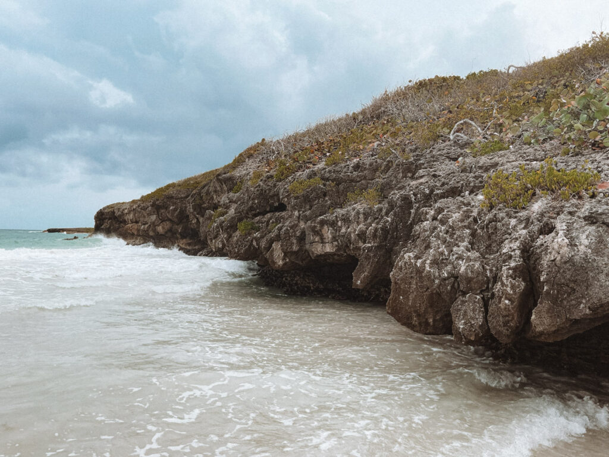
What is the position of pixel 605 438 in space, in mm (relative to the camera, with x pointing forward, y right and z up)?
(4066, 3466, -2424)

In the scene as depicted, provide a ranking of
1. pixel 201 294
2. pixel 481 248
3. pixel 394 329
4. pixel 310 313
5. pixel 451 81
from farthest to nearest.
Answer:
pixel 451 81, pixel 201 294, pixel 310 313, pixel 394 329, pixel 481 248

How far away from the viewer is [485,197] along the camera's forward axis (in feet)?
21.5

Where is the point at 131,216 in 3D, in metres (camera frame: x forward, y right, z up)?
(29.64, -14.52, 0.97)

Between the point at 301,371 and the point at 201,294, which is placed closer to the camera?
the point at 301,371

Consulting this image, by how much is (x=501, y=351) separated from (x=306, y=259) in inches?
260

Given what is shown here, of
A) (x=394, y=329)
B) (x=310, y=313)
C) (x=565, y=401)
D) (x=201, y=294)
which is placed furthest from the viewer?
(x=201, y=294)

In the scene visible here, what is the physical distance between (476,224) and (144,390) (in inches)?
238

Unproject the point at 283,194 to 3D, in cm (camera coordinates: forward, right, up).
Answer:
(1304, -76, 126)

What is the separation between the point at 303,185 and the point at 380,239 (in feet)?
13.8

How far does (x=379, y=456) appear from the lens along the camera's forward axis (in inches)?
144

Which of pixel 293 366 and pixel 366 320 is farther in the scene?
pixel 366 320

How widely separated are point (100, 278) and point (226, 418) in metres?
12.3

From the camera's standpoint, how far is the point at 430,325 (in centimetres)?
626

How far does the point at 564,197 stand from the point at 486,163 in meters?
2.86

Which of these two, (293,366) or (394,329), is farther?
(394,329)

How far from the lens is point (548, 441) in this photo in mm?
3979

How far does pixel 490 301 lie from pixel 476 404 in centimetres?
148

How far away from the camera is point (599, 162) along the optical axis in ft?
20.5

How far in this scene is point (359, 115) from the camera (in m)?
18.1

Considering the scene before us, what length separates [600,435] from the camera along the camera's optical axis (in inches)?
163

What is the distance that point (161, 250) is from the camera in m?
26.8

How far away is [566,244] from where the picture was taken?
4633mm
